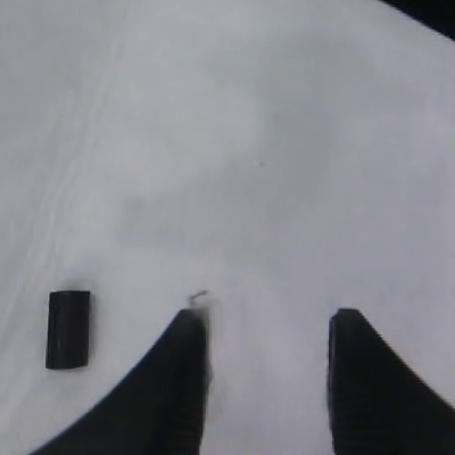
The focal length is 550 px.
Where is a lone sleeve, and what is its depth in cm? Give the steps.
Position in the image: (69, 329)
Edge pixels: (66, 368), (71, 290)
Apparent size = √((71 - 66)² + (368 - 290)²) = 78 px
Physical size ≈ 3.4 cm
Distance from the camera = focal length · physical size / apparent size = 550 · 3.4 / 78 = 24.0 cm
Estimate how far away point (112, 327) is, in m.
0.26
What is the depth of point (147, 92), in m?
0.28
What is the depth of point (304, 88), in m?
0.32
